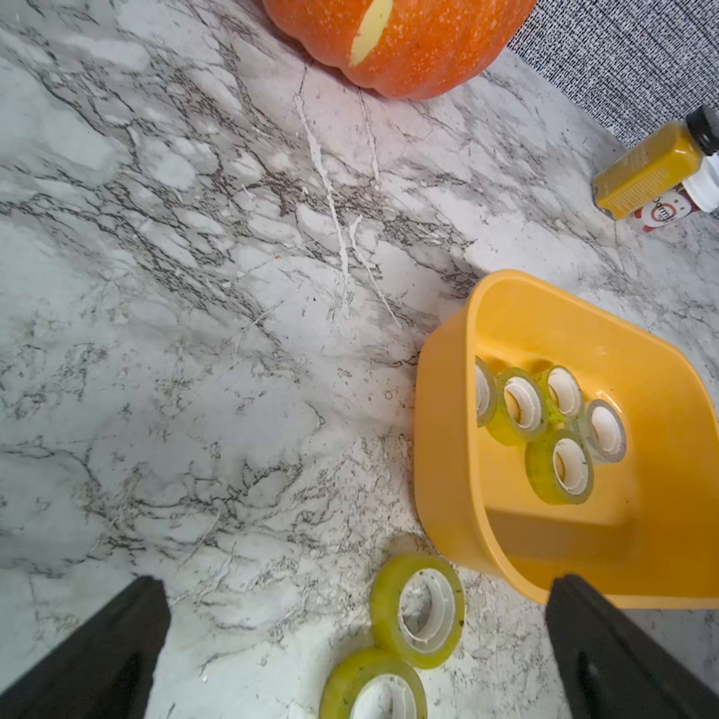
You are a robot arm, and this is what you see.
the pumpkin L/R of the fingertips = Right.
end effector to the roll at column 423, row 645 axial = 5.5 centimeters.
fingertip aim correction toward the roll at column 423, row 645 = 3.6 centimeters right / 11.4 centimeters down.
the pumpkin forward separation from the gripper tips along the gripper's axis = 23.3 centimeters.
